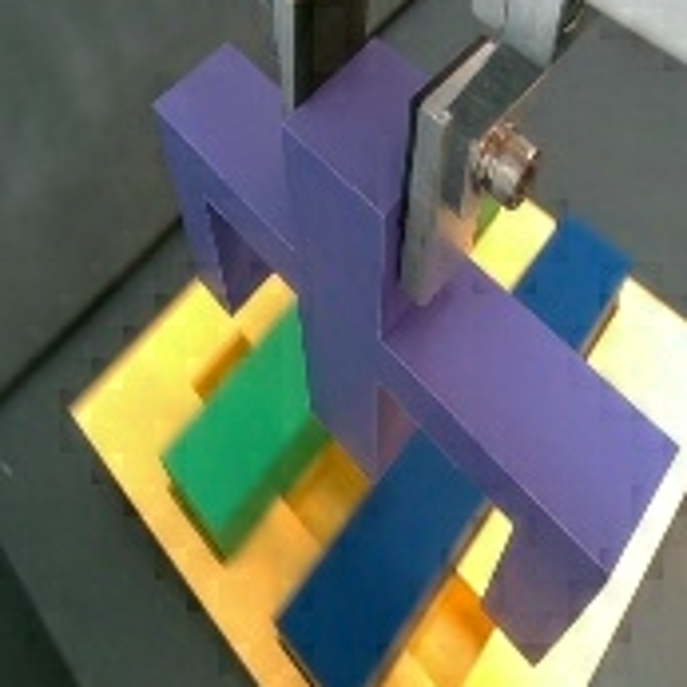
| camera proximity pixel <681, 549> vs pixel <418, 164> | pixel <418, 164> |
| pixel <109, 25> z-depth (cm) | 38.0 |
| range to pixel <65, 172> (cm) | 37.2 |
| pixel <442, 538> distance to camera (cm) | 23.9 |
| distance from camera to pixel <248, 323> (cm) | 31.7 |
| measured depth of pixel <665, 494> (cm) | 27.1 |
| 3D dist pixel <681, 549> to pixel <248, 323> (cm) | 23.4 |
